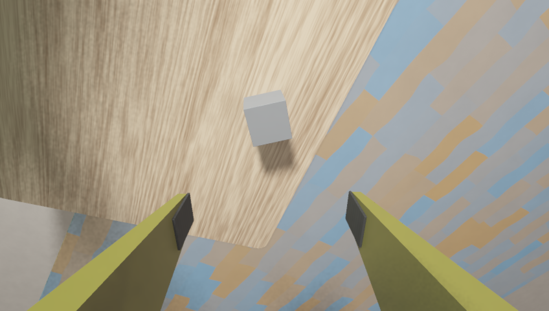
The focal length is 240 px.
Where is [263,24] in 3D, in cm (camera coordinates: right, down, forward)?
(-1.3, -15.2, 28.0)

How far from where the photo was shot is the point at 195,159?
35.5 cm

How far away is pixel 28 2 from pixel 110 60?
0.084m

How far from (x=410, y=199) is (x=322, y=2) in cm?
35.8

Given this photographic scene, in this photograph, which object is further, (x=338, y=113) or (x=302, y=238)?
(x=302, y=238)

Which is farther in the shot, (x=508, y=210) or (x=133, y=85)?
(x=508, y=210)

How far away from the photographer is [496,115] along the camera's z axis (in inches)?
14.61

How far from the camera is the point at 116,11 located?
0.853ft

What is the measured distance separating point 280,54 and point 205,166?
19.0 cm

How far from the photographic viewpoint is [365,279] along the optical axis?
54.3cm

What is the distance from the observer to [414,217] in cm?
46.1

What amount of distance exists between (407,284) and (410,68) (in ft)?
1.086

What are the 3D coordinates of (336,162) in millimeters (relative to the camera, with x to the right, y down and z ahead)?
(98, 12, 384)

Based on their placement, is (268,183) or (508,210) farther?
(508,210)

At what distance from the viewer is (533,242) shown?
0.539 meters

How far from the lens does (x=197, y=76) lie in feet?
0.984

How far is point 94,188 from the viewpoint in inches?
14.25

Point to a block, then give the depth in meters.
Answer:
(267, 118), 0.283 meters
